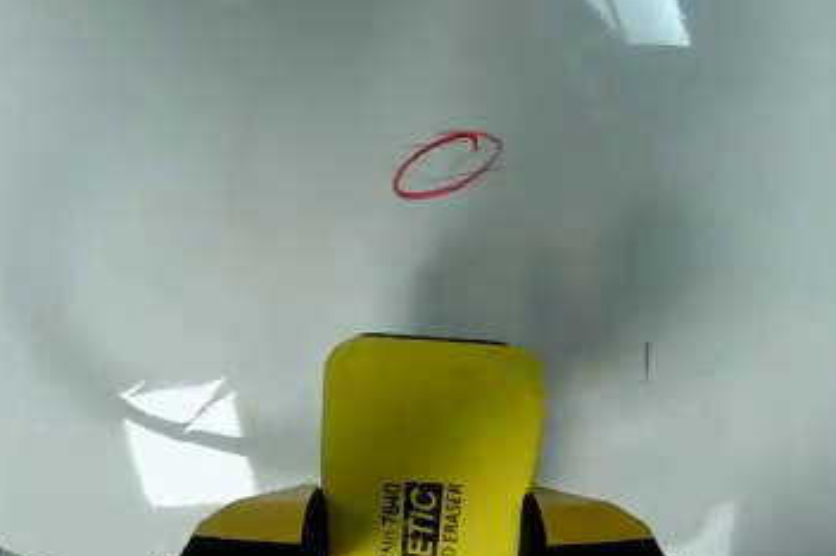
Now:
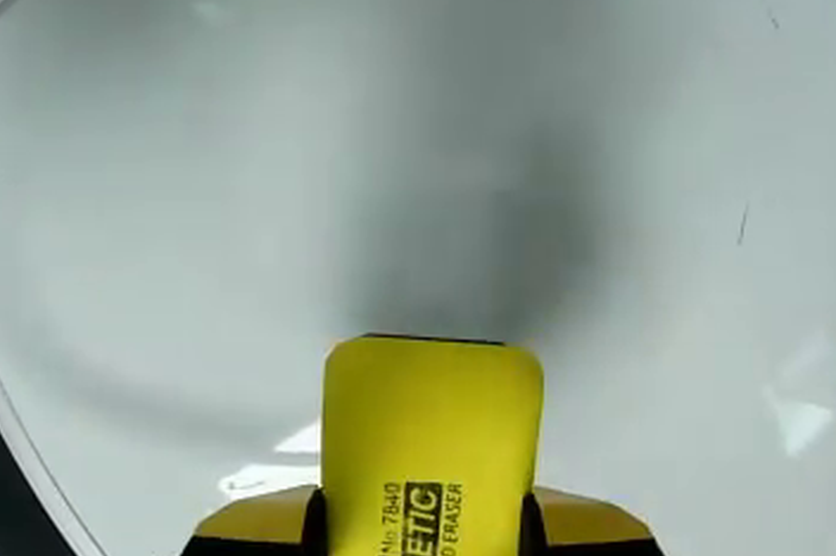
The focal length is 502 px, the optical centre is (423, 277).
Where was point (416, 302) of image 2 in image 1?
[71, 480]
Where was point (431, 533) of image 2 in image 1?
moved
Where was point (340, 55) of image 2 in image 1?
[71, 243]
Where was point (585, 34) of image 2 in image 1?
[312, 313]
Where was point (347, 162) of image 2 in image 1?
[48, 348]
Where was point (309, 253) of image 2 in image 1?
[13, 402]
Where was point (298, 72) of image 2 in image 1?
[39, 243]
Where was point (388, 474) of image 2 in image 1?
moved
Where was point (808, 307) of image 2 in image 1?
out of view
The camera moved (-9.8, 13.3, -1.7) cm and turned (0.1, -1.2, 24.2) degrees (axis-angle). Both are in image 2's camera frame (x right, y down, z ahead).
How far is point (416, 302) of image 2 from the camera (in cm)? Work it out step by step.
Same point in image 1: (71, 480)
Lens distortion: too large to triangulate
Depth ≈ 18.5 cm
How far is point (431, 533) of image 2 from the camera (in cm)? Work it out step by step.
Same point in image 1: it moved, so can't triangulate
Depth ≈ 10.3 cm
